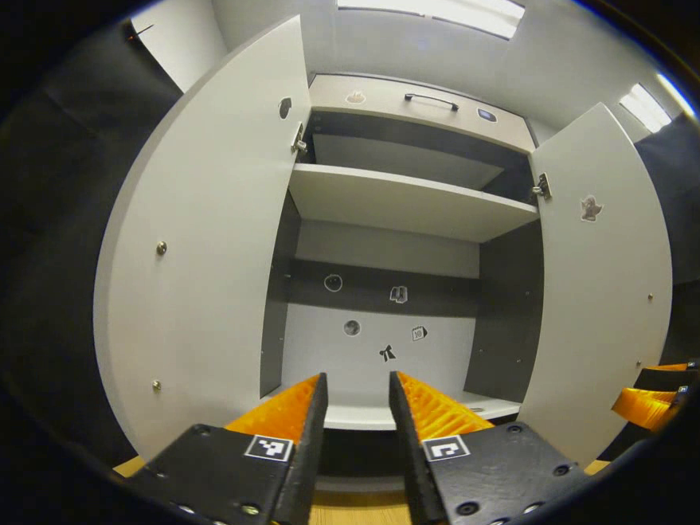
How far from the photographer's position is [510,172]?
46.4cm

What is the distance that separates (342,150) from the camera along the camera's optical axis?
20.14 inches

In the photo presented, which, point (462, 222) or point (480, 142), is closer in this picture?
point (480, 142)

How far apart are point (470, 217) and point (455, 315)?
314 millimetres

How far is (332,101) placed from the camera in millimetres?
355

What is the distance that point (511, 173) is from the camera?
46.1cm

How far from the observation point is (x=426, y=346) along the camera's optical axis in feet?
2.01

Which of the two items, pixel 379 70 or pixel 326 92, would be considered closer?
pixel 326 92

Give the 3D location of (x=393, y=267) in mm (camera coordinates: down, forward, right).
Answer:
(14, 647, 110)

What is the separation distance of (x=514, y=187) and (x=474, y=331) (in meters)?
0.43

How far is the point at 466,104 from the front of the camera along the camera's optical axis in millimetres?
387

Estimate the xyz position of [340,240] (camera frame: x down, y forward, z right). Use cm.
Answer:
(-6.5, 65.1, -2.5)

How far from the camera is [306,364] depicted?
0.59 m

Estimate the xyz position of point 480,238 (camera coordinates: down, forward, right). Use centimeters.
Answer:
(-7.3, 61.1, 34.6)

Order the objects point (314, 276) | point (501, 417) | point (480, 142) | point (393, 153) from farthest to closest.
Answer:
point (314, 276)
point (393, 153)
point (480, 142)
point (501, 417)

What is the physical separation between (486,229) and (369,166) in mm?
325

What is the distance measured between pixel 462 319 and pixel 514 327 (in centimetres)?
19.2

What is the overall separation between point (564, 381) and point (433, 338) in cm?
38.6

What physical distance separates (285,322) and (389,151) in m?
0.51

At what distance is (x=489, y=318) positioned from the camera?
0.55m

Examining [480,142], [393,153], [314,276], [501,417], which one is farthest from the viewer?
[314,276]

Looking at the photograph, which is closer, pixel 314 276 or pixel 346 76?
pixel 346 76

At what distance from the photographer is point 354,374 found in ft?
1.96
